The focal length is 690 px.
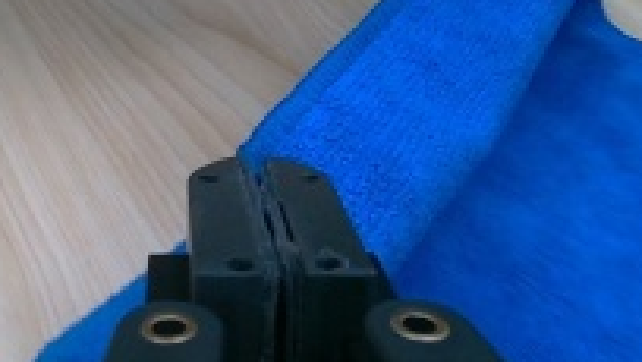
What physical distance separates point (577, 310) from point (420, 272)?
5.0cm

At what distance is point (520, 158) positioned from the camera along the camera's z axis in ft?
0.877

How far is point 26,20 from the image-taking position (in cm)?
24.6

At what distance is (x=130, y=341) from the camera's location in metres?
0.065

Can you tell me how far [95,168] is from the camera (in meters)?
0.214

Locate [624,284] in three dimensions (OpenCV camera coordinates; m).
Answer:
(0.096, 0.033, 0.242)

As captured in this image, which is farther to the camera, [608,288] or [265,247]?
[608,288]

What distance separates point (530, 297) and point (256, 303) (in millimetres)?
169

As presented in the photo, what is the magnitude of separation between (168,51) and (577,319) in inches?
6.53

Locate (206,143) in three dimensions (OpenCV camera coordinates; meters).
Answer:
(-0.040, -0.013, 0.233)

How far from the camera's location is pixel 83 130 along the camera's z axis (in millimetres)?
222

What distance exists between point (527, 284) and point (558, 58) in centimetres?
12.1

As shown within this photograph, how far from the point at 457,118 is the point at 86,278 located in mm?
111

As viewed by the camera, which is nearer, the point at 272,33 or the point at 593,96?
the point at 272,33

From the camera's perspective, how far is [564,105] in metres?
0.292

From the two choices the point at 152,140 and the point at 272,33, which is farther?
the point at 272,33

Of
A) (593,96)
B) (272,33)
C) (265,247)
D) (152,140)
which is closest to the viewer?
(265,247)

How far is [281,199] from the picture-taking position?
9.2 centimetres

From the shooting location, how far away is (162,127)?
0.762 feet

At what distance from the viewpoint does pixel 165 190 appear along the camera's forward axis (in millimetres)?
216

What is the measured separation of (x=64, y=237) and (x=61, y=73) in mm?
70

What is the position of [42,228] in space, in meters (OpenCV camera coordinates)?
(-0.084, 0.014, 0.196)

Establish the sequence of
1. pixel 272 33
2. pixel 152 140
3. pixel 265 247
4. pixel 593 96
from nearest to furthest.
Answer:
pixel 265 247 < pixel 152 140 < pixel 272 33 < pixel 593 96
